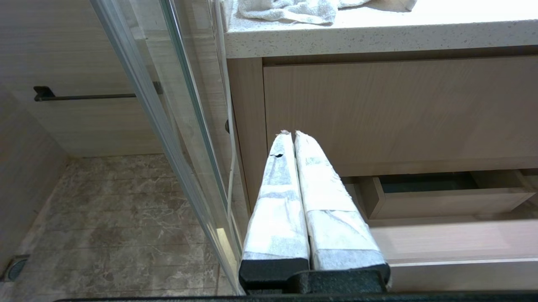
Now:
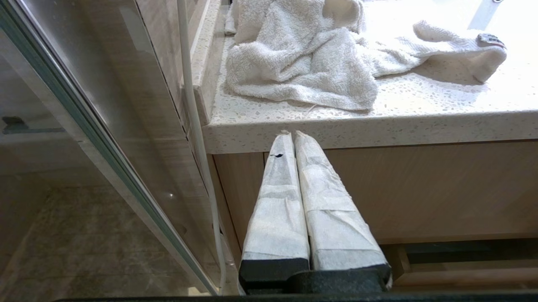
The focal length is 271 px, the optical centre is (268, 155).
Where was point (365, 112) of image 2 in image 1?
[329, 24]
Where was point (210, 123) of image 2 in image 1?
[228, 31]
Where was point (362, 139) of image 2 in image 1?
[328, 46]
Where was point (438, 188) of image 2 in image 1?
[393, 105]
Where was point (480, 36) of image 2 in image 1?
out of view
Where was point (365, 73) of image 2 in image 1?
[329, 0]
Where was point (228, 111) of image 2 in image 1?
[239, 26]
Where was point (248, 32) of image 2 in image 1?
out of view
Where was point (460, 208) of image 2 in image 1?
[414, 129]
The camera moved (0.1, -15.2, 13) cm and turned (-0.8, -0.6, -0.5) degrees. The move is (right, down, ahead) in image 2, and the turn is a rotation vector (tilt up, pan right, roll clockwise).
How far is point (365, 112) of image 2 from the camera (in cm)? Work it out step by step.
In image 1: (329, 24)
Lens distortion: small
Without the rotation = (329, 24) rotated by (0.8, 0.6, 0.5) degrees = (334, 20)
Disparity in y = 20 - 112 = -92 px
Pixels from centre = 20 - 155 = -135 px
Depth = (focal length * move down - pixels from centre * move ahead) / disparity = (271 * (-15.2) - (-135) * 13) / (-92) = (-4119.2 - (-1755)) / (-92) = -2364.2 / (-92) = 25.7 cm
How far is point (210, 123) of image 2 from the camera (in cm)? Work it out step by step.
In image 1: (228, 31)
Lens distortion: small
Without the rotation = (228, 31) rotated by (0.8, 0.6, 0.5) degrees = (232, 26)
Disparity in y = 26 - 123 = -97 px
Pixels from centre = 26 - 155 = -129 px
Depth = (focal length * move down - pixels from centre * move ahead) / disparity = (271 * (-15.2) - (-129) * 13) / (-97) = (-4119.2 - (-1677)) / (-97) = -2442.2 / (-97) = 25.2 cm
